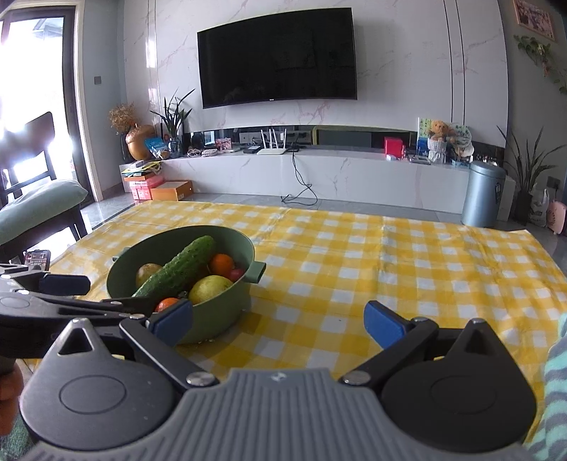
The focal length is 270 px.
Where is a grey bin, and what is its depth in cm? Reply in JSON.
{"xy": [487, 178], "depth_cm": 112.4}
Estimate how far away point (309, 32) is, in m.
1.39
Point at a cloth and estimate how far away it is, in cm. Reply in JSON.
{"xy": [329, 261], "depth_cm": 43.2}
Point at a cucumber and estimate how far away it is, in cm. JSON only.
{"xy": [172, 279], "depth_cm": 29.3}
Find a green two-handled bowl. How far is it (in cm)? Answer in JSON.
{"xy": [213, 316], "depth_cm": 25.8}
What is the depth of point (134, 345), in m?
0.07
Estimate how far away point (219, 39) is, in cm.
157.5
